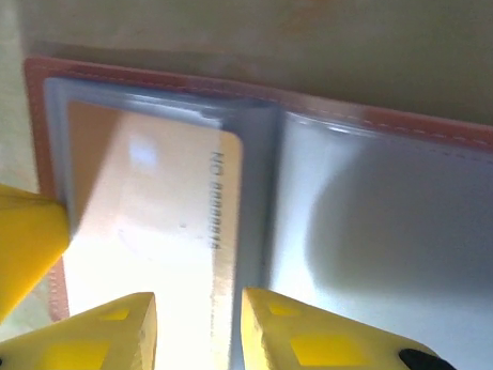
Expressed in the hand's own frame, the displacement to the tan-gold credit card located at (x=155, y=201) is 1.1 centimeters left, 1.5 centimeters up and 2.1 centimeters forward.
